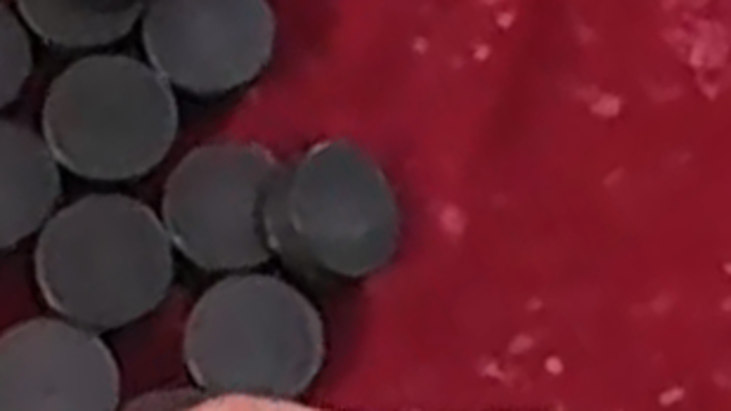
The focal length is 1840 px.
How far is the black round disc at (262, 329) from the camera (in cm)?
45.0
